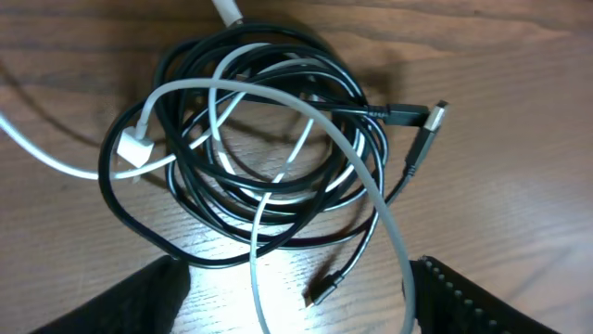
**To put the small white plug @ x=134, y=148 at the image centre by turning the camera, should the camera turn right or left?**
Left

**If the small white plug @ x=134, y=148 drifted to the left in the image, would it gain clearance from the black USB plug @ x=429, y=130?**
Yes

